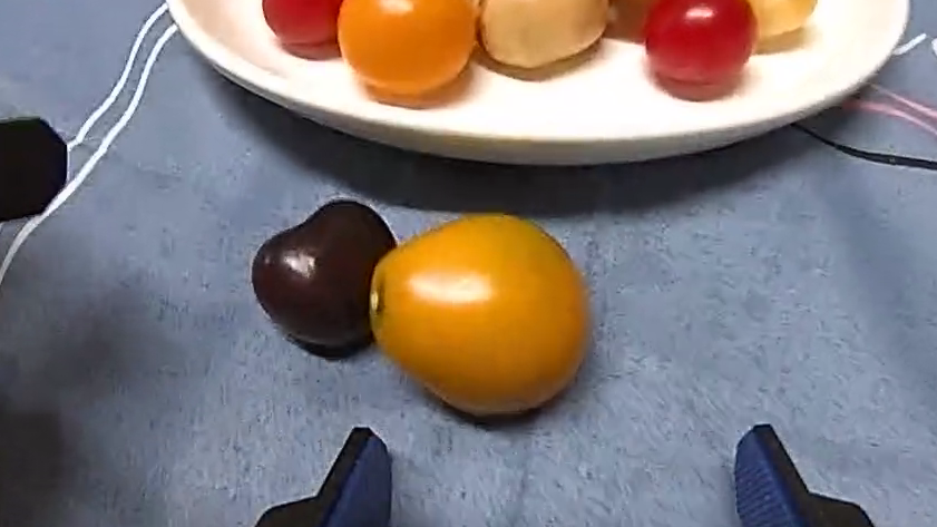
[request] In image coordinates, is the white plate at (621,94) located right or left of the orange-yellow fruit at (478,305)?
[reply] right
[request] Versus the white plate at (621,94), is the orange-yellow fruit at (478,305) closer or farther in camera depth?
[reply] closer
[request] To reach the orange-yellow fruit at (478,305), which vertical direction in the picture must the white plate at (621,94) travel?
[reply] down
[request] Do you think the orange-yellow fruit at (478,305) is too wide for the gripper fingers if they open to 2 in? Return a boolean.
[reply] false
